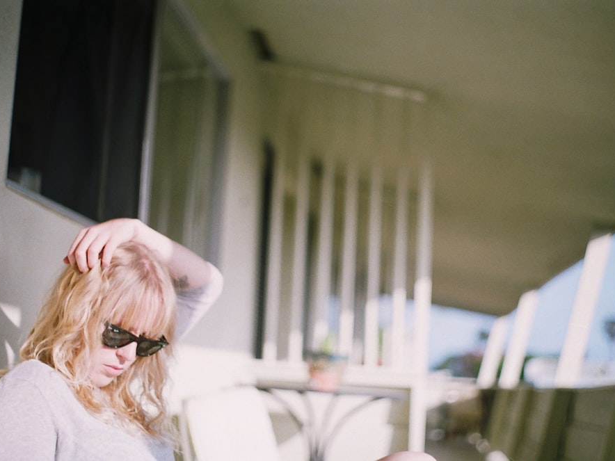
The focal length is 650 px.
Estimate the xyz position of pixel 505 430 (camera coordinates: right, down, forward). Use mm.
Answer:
(2132, 2158, 7007)

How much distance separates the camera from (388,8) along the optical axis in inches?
140

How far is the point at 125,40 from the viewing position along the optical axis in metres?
2.69

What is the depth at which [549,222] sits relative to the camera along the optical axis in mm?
6418

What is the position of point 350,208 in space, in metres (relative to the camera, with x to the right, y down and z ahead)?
(0.34, -0.17, 5.11)

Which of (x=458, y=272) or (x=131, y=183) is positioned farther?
(x=458, y=272)

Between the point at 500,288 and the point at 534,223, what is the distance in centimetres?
490

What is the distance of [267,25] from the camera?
4.45 m

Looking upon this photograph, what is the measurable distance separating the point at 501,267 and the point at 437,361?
702cm

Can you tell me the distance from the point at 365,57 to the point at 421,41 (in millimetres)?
660

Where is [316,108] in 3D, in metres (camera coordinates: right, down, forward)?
(0.07, -0.97, 5.18)

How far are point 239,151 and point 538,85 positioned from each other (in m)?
2.00

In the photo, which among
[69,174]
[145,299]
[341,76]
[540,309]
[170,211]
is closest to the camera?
[145,299]

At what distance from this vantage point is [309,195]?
773cm

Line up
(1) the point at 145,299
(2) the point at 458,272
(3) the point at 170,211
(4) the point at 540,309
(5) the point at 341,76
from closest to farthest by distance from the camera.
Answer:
(1) the point at 145,299
(3) the point at 170,211
(5) the point at 341,76
(4) the point at 540,309
(2) the point at 458,272

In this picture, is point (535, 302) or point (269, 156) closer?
point (269, 156)

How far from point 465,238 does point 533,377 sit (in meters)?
1.92

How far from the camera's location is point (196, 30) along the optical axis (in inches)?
140

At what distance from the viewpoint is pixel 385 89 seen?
195 inches

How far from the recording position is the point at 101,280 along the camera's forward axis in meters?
1.26

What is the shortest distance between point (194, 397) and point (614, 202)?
12.3ft

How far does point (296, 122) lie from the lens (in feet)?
17.5

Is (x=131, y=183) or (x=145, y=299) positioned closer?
(x=145, y=299)
